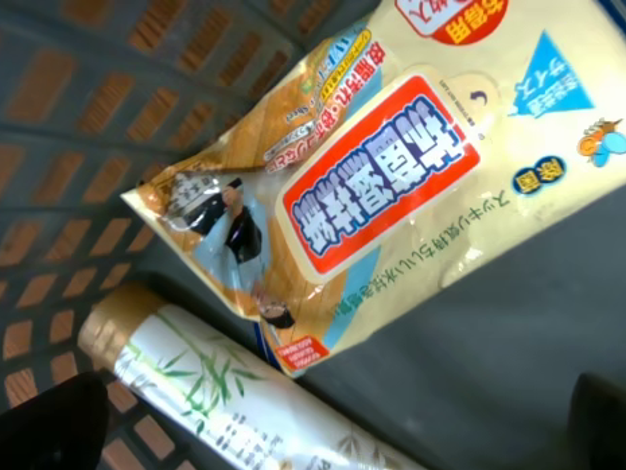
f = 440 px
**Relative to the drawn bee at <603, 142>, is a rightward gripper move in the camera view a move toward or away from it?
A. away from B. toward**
B

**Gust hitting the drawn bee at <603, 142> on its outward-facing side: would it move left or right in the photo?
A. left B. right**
A

